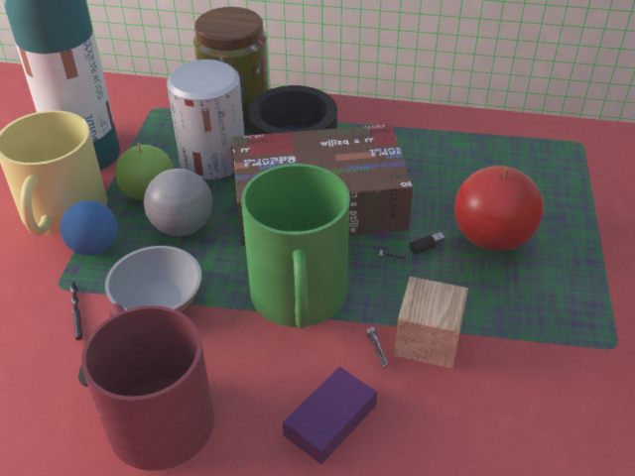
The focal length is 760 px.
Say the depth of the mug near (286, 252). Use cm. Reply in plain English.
Somewhere near 61.9 cm.
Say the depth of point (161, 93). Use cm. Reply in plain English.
Somewhere near 95.8 cm.
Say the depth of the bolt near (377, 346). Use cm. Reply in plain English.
Somewhere near 65.8 cm.
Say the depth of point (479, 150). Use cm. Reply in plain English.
Somewhere near 86.9 cm.
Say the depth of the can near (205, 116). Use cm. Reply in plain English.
Somewhere near 77.1 cm.
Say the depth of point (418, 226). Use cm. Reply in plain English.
Somewhere near 77.8 cm.
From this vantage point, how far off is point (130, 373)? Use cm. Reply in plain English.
Roughly 61.8 cm from the viewpoint.
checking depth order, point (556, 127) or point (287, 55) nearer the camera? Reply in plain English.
Pretty sure it's point (556, 127).
